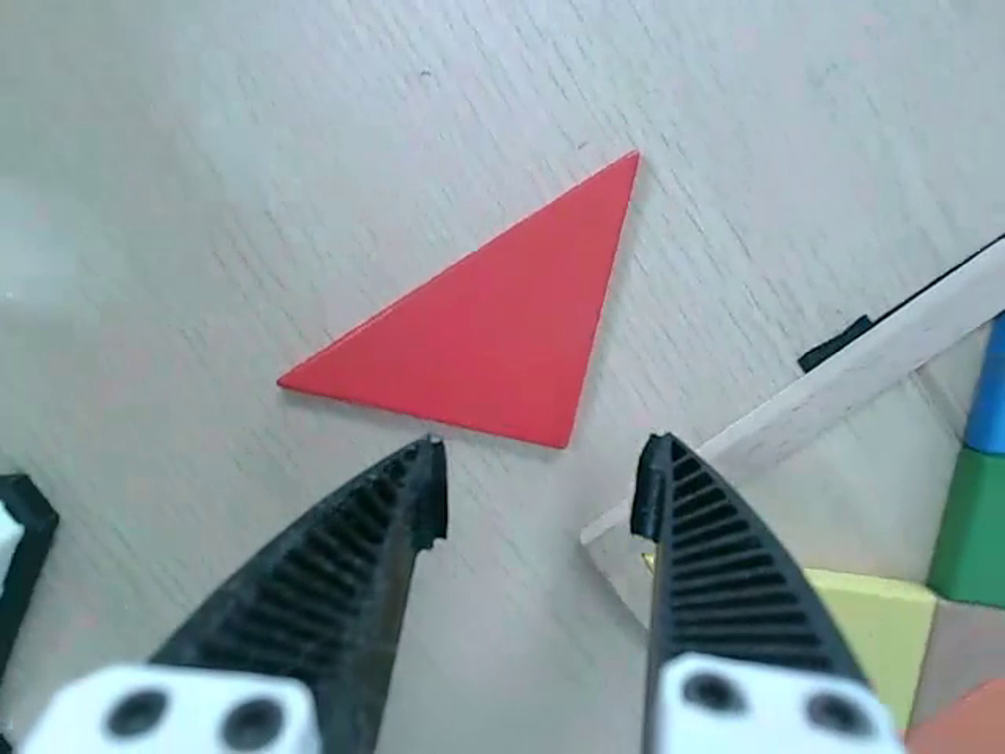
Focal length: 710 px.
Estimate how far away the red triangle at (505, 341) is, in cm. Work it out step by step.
True size ≈ 4.9 cm
Opposite edges: (455, 263), (569, 440)
Size in pixels = √((569 - 455)² + (440 - 263)²) = 211 px
Distance from the camera = focal length × true size / size in pixels = 710 × 4.9 / 211 = 16.5 cm
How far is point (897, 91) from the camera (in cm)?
15.9
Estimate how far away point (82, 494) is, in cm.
17.1
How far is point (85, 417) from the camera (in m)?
0.169
